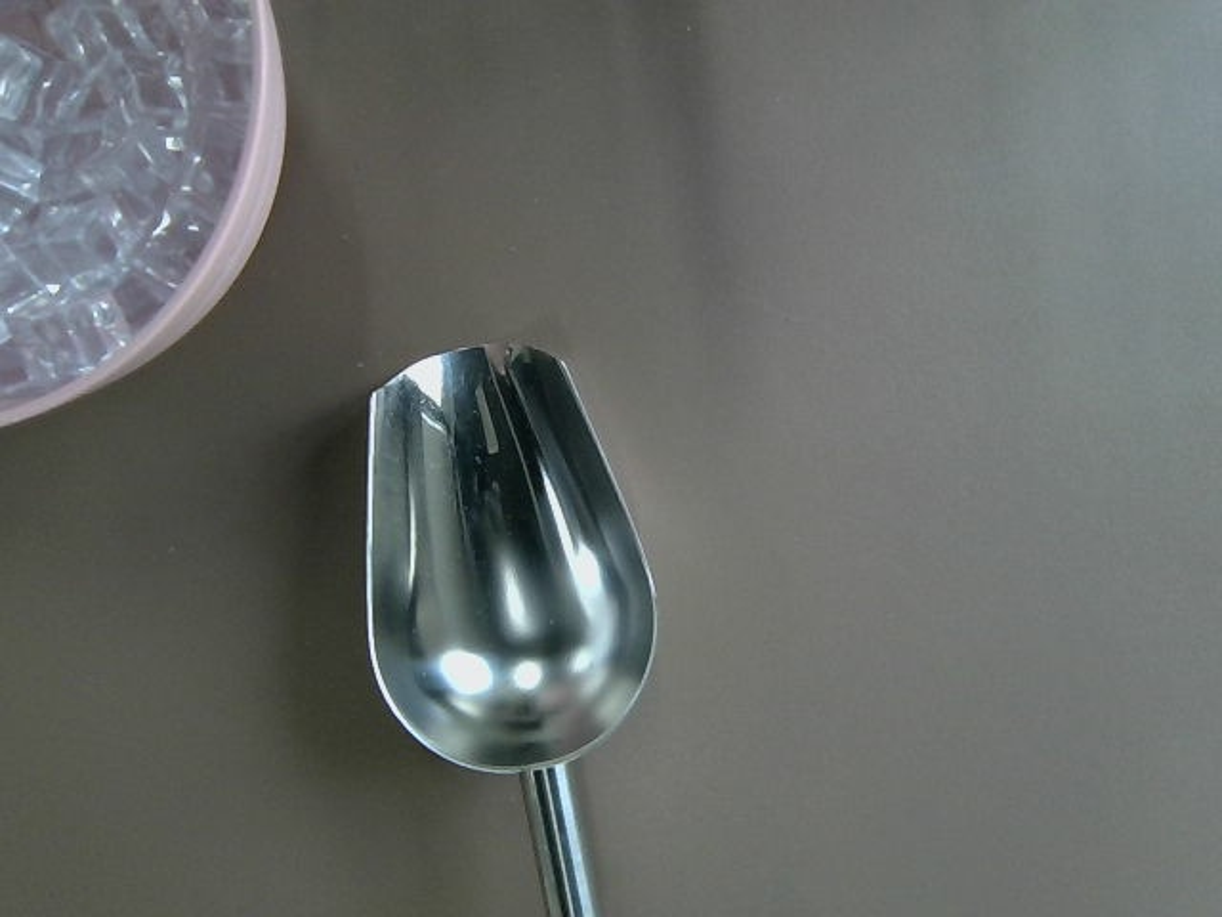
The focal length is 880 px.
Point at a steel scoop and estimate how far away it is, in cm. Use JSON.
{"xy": [510, 591], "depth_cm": 31.6}
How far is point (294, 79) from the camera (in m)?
0.325
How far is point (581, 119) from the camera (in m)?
0.330
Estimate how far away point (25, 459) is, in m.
0.330
